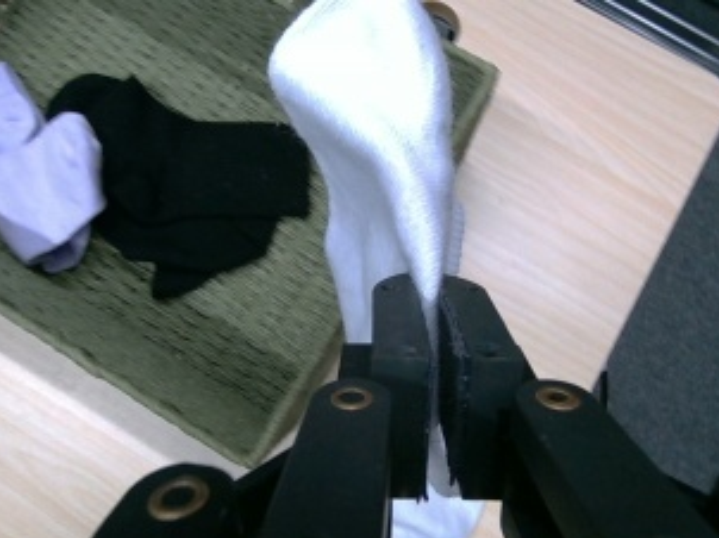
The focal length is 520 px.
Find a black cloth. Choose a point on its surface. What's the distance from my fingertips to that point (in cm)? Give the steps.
Where the fingertips would meet: pixel (421, 315), depth ≈ 11.2 cm
Black cloth: pixel (203, 179), depth ≈ 38.7 cm
Ahead = object depth - fingertip depth = 38.7 - 11.2 = 27.5 cm
Right of the fingertips ≈ -14.1 cm
Down from the fingertips ≈ -8.6 cm
Straight-line distance = √(ahead² + right² + down²) = √(27.5² + (-14.1)² + (-8.6)²) = 32.1 cm
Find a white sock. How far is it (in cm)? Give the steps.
Position in the image: (32, 186)
Edges: (21, 147), (84, 250)
Span in the image = √((84 - 21)² + (250 - 147)²) = 121 px
Real span ≈ 8.6 cm
Depth = focal length · real span / span in the image = 520 · 8.6 / 121 = 37.0 cm
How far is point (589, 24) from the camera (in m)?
0.432
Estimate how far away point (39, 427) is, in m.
0.374
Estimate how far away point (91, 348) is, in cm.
28.4
